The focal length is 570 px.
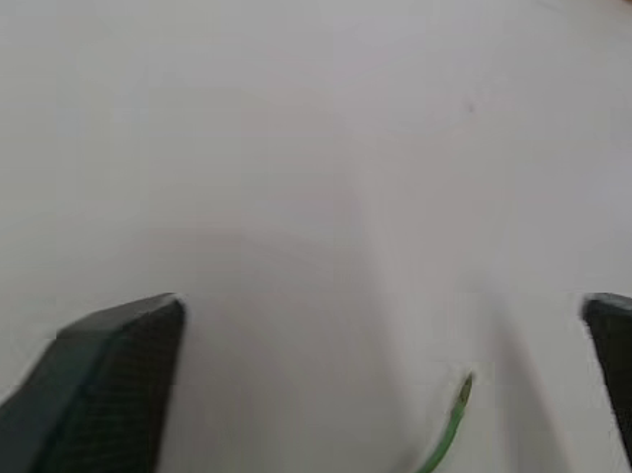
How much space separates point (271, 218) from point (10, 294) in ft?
0.162

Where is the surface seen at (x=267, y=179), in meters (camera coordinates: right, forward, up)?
(-0.010, 0.122, 0.012)

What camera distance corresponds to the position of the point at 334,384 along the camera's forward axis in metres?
0.105

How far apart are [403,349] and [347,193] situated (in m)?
0.038

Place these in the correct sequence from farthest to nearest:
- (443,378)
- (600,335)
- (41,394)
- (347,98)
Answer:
1. (347,98)
2. (443,378)
3. (600,335)
4. (41,394)

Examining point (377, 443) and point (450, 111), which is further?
point (450, 111)

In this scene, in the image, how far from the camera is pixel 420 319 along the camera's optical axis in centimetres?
12.1

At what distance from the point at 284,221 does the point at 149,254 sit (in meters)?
0.029

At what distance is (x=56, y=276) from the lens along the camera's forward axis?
95 millimetres

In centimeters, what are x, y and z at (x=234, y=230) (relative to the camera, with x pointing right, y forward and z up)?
(-1.6, 11.2, 0.1)

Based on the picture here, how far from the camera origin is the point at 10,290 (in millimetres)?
90

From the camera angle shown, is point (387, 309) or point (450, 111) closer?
point (387, 309)

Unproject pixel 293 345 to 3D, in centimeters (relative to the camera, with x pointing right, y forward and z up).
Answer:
(-0.4, 10.5, -2.0)

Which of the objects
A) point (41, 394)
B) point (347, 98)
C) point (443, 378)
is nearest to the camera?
point (41, 394)

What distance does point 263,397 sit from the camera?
0.098 m

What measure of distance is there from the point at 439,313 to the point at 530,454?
3.5cm

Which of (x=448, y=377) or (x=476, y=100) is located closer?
(x=448, y=377)

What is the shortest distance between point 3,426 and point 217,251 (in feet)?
0.173

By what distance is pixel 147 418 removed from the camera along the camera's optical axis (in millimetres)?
82

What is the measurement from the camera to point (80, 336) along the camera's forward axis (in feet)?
0.245

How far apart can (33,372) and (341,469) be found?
5.4cm

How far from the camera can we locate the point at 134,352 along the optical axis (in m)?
0.078

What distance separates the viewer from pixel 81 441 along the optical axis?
0.063 m
